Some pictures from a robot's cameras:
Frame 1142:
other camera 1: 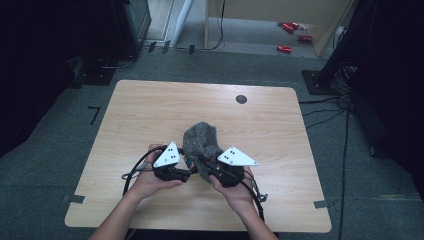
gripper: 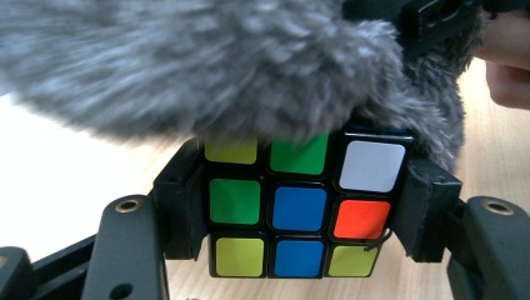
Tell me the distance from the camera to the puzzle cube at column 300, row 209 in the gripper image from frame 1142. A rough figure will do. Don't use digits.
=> eight centimetres
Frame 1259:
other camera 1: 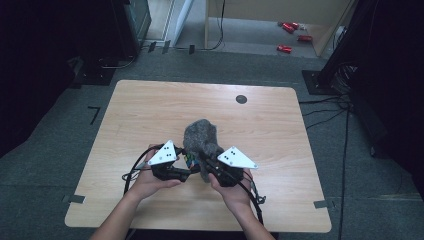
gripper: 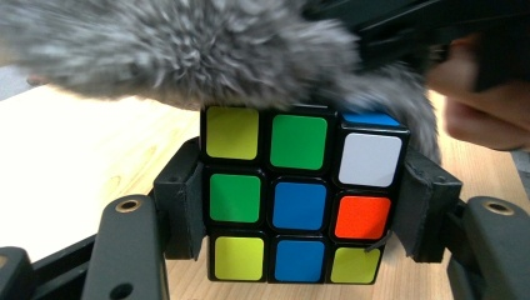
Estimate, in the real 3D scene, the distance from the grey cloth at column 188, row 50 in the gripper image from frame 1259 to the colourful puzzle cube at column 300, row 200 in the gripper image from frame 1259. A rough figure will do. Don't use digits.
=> five centimetres
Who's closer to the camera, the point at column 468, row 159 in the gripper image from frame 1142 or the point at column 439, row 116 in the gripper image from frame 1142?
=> the point at column 439, row 116 in the gripper image from frame 1142
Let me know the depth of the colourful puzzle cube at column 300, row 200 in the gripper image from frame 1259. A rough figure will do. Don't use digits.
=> eight centimetres
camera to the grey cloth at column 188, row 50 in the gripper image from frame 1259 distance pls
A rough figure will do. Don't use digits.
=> eight centimetres
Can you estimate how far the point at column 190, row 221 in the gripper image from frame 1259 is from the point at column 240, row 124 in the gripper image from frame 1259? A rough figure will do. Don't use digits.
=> three centimetres
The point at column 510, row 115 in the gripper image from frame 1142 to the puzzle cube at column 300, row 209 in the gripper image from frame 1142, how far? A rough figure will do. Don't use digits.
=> thirty-one centimetres
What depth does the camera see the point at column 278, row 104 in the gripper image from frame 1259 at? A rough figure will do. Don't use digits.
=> eight centimetres
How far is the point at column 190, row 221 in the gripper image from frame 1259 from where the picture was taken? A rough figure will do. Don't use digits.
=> seven centimetres
